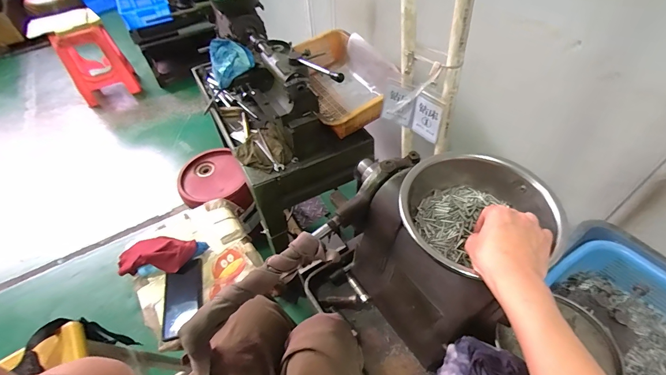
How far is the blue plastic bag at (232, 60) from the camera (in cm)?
89.5
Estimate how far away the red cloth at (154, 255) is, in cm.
73.5
